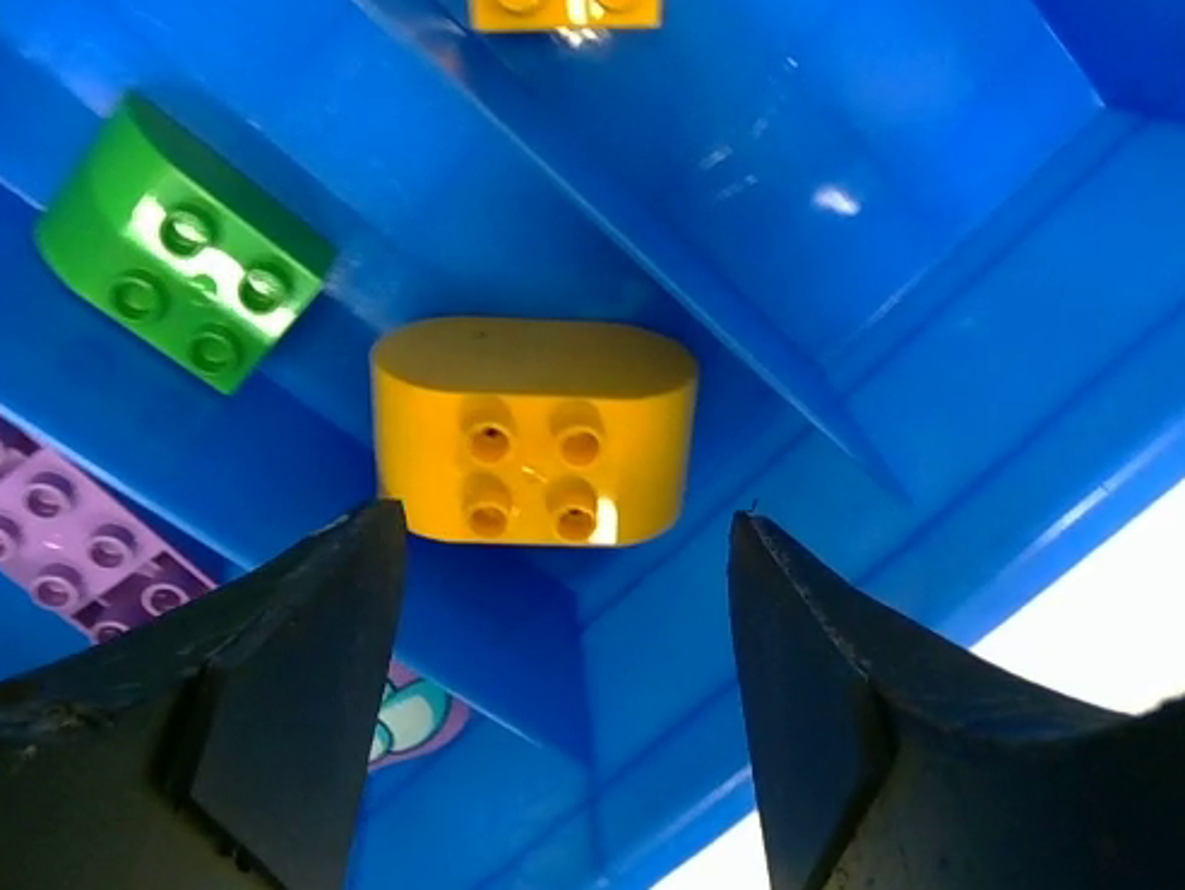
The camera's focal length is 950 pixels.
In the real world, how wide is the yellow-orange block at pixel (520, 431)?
Around 0.058 m.
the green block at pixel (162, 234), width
Around 0.045 m.
